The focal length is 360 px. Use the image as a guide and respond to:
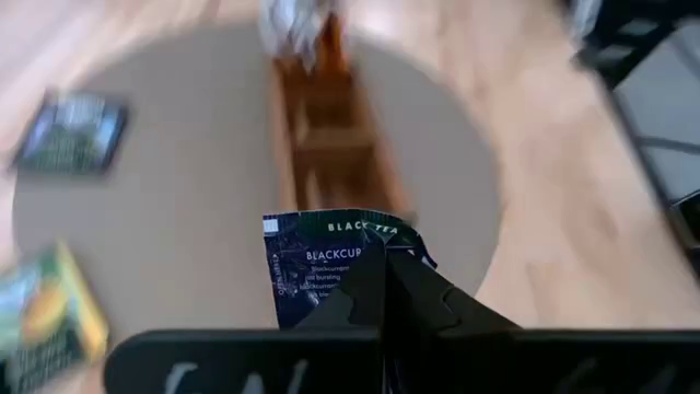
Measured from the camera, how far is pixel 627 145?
0.370m

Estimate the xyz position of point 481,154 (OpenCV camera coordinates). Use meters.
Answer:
(0.120, -0.042, 0.330)

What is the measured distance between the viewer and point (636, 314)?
0.862 ft

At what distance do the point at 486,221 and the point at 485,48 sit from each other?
0.251m

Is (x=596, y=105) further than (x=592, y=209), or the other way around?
(x=596, y=105)

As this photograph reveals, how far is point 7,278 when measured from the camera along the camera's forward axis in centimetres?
20.8

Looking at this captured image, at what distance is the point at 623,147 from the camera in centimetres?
36.8

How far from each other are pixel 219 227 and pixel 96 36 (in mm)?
256

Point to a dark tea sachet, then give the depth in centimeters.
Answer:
(324,268), 11.3 centimeters

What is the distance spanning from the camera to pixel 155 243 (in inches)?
9.40

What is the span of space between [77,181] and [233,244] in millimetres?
127

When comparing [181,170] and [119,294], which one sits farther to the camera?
[181,170]

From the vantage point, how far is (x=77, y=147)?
0.265m

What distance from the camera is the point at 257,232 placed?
254mm

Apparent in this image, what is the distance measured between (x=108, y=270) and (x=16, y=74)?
218mm

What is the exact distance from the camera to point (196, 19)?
0.380 metres

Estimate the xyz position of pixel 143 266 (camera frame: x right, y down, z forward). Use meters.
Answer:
(-0.136, 0.043, 0.229)

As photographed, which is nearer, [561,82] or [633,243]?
[633,243]
